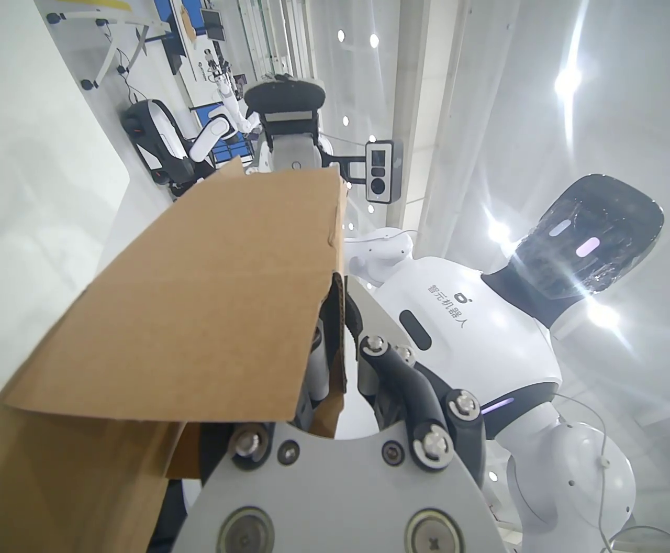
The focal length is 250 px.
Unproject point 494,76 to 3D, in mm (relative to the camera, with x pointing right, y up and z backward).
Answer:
(2314, 3023, -3553)

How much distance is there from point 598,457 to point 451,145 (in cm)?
532.6

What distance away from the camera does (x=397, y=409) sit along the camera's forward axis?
7.3cm

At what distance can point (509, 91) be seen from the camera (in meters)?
3.459

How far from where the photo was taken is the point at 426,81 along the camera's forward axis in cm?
399.5

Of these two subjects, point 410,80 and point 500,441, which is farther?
point 410,80

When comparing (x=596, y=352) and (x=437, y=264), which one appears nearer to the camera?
(x=437, y=264)

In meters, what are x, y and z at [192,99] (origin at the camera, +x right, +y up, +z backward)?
(-2.281, 2.711, -3.665)

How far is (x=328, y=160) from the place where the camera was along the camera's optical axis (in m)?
0.317

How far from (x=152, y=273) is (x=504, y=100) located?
5018mm

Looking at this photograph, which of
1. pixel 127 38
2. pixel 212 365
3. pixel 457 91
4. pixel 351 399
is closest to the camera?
pixel 212 365

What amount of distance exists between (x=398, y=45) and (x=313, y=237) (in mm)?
5830

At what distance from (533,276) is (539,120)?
13.929 feet

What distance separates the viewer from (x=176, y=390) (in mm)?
62

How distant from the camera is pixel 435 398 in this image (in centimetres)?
7.0

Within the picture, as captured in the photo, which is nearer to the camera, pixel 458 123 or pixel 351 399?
pixel 351 399

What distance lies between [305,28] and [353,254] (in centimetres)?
616.6

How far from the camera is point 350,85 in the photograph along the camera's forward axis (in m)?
5.128

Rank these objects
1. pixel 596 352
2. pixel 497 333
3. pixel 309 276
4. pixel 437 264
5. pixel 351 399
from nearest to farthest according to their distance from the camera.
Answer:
pixel 309 276
pixel 497 333
pixel 351 399
pixel 437 264
pixel 596 352

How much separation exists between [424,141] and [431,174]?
2.434ft

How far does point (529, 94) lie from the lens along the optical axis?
3.213m

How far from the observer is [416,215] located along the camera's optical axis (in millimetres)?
5738

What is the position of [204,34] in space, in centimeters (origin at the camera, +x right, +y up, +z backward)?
(-198.5, 349.6, -334.1)
